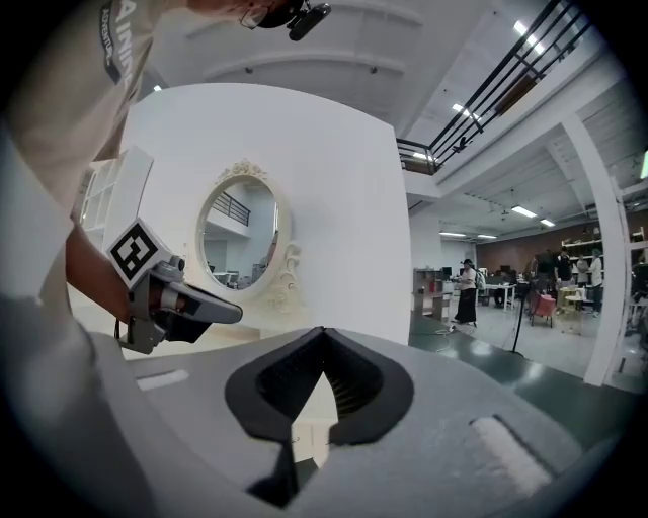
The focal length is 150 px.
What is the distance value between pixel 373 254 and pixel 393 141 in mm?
741

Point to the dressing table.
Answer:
[309,410]

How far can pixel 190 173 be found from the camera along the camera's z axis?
0.662 metres

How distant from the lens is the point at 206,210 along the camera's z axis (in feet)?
2.205

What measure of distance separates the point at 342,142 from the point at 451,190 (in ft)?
8.027

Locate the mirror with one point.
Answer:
[242,238]

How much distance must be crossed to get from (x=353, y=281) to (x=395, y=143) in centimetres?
88.2

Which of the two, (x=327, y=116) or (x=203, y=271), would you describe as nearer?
(x=203, y=271)

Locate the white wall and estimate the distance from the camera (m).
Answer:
(344, 202), 0.713 m

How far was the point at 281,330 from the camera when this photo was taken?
1.655 ft

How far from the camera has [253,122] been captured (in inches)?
27.85

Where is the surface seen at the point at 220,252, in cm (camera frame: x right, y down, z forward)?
(-56.1, -1.2, 73.0)

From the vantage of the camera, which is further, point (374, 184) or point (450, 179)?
point (450, 179)

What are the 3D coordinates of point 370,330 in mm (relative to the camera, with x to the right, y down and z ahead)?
(217, 363, 672)

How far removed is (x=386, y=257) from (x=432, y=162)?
10.338ft

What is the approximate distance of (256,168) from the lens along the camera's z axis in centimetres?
65.2

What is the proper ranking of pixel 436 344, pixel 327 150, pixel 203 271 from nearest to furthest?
pixel 203 271
pixel 327 150
pixel 436 344

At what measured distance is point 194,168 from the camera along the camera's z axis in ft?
2.183

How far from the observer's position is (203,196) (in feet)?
2.114

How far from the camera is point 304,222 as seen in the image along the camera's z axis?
2.255 feet
